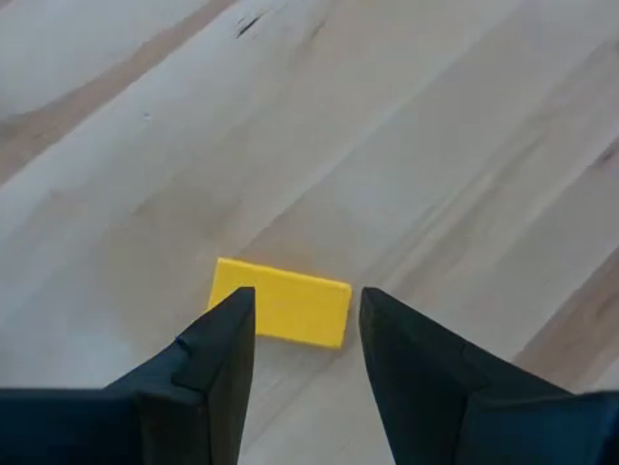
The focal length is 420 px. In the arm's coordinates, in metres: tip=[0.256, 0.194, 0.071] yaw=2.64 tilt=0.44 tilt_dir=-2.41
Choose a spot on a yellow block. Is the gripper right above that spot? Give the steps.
Yellow block: pixel (303, 302)
Spot straight below the gripper: (274, 291)
Offset right in the picture ≈ 0.013 m
Offset up in the picture ≈ -0.005 m
Picture right, in the arm's axes = (cos(yaw), sin(yaw)) = (cos(2.64), sin(2.64)) = (-0.877, 0.481)
Picture up, in the arm's axes = (-sin(yaw), cos(yaw)) = (-0.481, -0.877)
Move = offset right · picture right + offset up · picture up = 0.013 · (-0.877, 0.481) + (-0.005) · (-0.481, -0.877) = (-0.009, 0.011) m
Target = tip + move = (0.256, 0.194) + (-0.009, 0.011) = (0.247, 0.205) m
Length of the move = √((-0.009)² + 0.011²) = 0.014 m
Lined up (within 0.02 m)? 0.014 < 0.02, so yes
